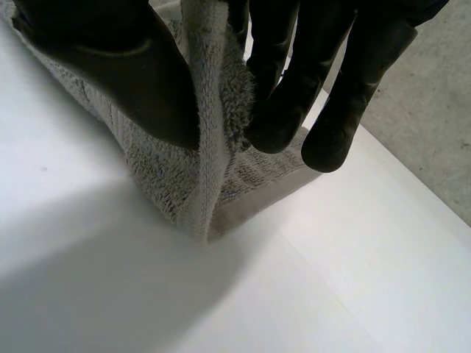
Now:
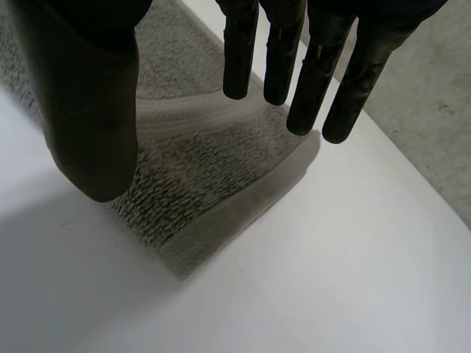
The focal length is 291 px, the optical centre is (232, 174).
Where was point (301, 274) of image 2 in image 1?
[372, 293]
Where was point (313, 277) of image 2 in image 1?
[382, 296]
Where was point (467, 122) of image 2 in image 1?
out of view
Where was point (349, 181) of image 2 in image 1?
[391, 214]
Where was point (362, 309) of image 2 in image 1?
[427, 327]
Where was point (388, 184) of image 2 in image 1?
[424, 217]
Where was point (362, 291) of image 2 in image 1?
[423, 312]
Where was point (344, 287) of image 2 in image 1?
[408, 307]
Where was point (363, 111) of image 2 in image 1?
[388, 151]
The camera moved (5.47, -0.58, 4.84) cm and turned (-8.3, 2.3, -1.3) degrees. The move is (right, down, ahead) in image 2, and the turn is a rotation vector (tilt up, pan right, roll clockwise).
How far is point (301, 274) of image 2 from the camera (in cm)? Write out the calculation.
Match in image 1: (372, 293)
Lens distortion: small
Without the rotation = (372, 293) rotated by (8.3, -2.3, 1.3) degrees = (350, 247)
Parallax in x = 350 − 301 = 49 px
Pixels from centre = 350 − 232 = 118 px
Depth = (focal length × move right − pixels from centre × move ahead) / parallax = (291 × 5.47 − 118 × 4.84) / 49 = (1591.77 − 571.12) / 49 = 1020.65 / 49 = 20.8 cm
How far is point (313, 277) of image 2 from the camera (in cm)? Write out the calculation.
Match in image 1: (382, 296)
Lens distortion: small
Without the rotation = (382, 296) rotated by (8.3, -2.3, 1.3) degrees = (359, 250)
Parallax in x = 359 − 313 = 46 px
Pixels from centre = 359 − 232 = 127 px
Depth = (focal length × move right − pixels from centre × move ahead) / parallax = (291 × 5.47 − 127 × 4.84) / 46 = (1591.77 − 614.68) / 46 = 977.09 / 46 = 21.2 cm
